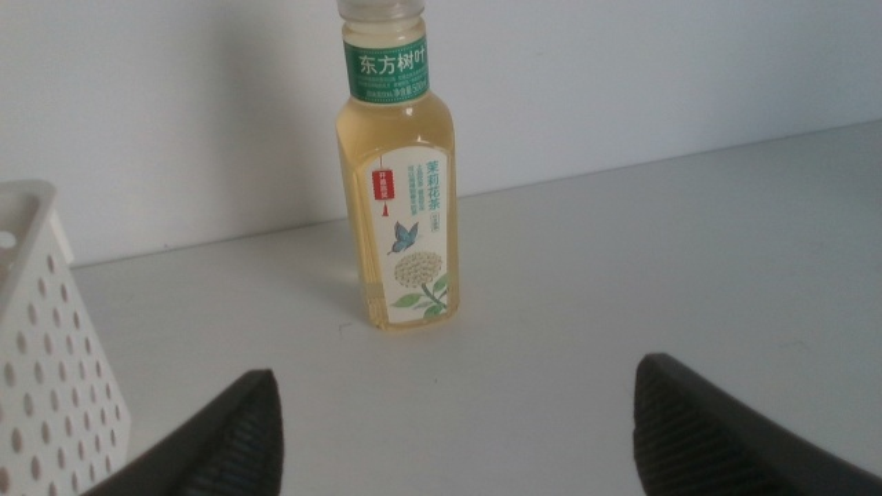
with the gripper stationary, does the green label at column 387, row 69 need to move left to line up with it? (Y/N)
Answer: N.
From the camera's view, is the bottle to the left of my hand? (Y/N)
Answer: Y.
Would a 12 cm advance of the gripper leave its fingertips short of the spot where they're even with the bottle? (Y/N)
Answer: Y.
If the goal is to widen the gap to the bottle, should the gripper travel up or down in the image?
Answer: Down.
